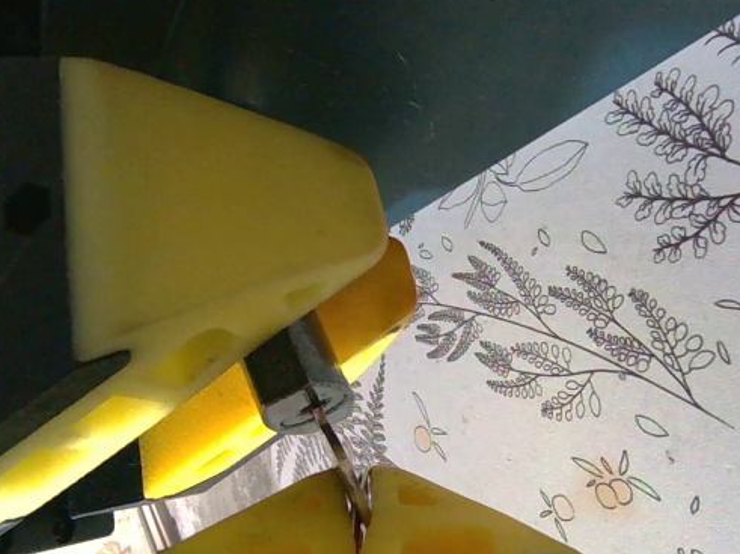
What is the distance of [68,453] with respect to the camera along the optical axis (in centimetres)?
6.8

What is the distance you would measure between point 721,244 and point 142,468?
0.11 meters

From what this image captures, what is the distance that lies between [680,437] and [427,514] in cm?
5.7

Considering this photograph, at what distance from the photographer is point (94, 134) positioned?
62 millimetres

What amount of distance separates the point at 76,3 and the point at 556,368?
111 millimetres

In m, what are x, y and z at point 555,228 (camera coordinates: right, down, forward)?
(0.040, -0.011, 0.130)

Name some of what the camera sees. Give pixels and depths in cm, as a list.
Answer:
- padlock (291, 381): 7.6 cm

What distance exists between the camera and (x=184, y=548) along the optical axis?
6.7 cm

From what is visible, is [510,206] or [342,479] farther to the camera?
[510,206]

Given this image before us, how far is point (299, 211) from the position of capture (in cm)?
7.1

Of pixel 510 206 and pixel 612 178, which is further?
pixel 510 206

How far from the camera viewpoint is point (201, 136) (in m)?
0.07

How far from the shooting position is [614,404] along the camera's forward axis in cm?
11.8

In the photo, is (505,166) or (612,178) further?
(505,166)

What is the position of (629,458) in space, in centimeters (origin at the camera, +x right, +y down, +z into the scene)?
(5.0, 3.5, 11.5)

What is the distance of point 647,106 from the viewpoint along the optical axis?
111 mm

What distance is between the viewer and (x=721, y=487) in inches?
3.94

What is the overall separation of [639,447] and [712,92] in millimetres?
65
